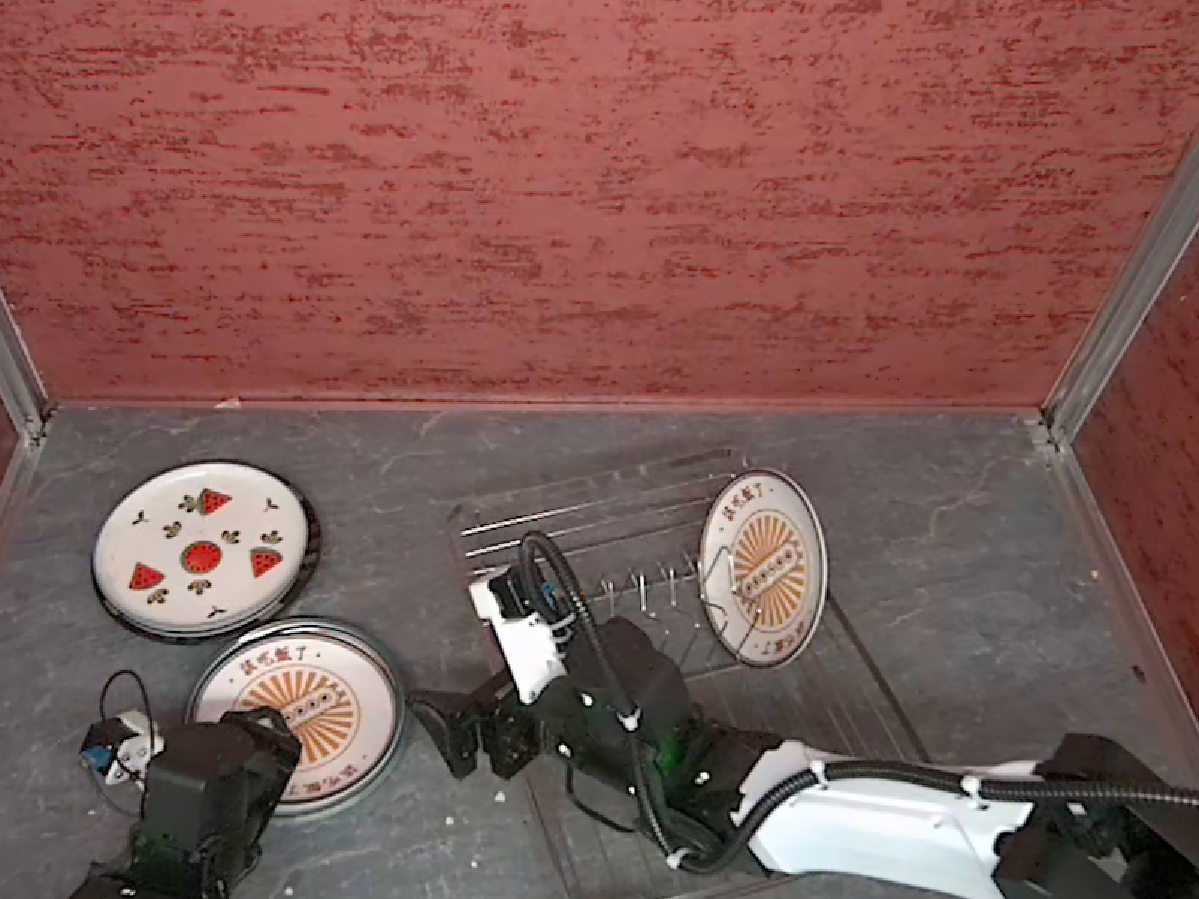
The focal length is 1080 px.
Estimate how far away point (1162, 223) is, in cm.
107.1
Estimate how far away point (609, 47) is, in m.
0.939
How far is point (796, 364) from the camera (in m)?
1.236
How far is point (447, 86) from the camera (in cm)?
96.8
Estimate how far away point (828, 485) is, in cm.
118.6
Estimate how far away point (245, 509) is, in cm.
111.8
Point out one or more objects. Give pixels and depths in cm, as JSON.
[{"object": "strawberry pattern white plate", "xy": [190, 546], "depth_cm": 107.9}]
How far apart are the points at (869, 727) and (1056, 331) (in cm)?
57.2
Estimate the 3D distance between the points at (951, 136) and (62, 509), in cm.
97.2
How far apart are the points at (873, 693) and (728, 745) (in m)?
0.280
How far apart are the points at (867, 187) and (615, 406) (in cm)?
37.4
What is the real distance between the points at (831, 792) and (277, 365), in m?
0.842
